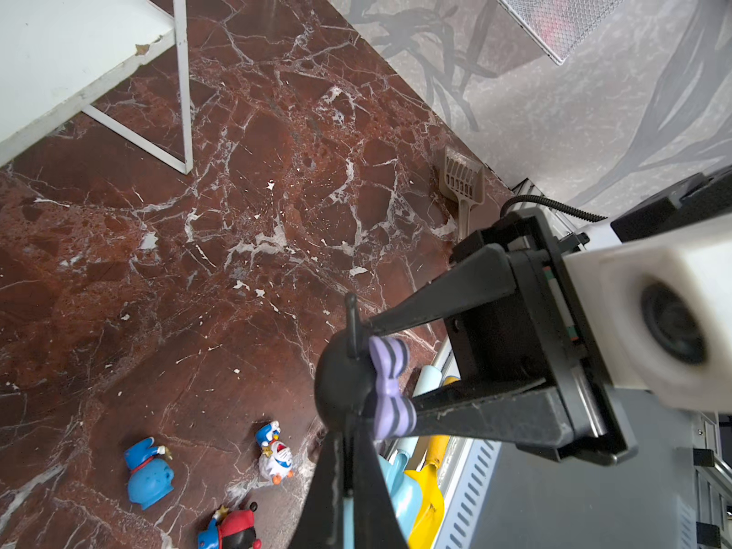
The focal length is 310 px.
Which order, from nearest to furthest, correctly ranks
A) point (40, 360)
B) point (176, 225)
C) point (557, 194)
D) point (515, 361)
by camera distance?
point (515, 361) < point (40, 360) < point (176, 225) < point (557, 194)

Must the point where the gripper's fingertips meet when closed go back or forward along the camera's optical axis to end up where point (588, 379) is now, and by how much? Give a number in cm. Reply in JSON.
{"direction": "forward", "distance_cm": 3.5}

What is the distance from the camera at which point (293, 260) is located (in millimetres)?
383

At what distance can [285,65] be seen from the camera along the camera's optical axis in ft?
1.646

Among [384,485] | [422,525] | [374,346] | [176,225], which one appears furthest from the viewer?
[176,225]

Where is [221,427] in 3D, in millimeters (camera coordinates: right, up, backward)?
(-138, -136, -287)

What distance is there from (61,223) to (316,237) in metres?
0.263

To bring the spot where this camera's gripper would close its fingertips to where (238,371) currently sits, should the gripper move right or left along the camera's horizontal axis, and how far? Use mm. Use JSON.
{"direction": "left", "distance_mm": 126}

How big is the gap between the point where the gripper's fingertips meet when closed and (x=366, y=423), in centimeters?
1.0

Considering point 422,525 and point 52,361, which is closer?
point 52,361

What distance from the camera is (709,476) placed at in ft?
1.897

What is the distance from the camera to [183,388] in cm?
28.4

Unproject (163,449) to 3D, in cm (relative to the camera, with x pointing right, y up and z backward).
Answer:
(-16.7, -13.5, -24.5)

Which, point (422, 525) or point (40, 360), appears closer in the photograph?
point (40, 360)

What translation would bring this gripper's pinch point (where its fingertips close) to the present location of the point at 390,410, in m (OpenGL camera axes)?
(0.014, 0.009, -0.008)

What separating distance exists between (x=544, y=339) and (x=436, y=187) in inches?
18.44

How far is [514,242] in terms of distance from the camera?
14.8 centimetres

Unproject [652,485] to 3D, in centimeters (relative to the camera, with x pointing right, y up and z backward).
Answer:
(45.3, -31.4, -51.7)

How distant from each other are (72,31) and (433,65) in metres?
0.639

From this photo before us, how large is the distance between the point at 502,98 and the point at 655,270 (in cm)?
68.3

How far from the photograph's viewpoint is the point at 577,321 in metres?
0.130

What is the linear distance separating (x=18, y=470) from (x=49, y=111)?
0.246 meters

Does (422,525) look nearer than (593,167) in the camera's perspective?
Yes

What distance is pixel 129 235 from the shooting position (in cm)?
30.9

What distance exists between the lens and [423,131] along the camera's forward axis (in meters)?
0.605

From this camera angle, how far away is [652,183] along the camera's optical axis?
1.979ft
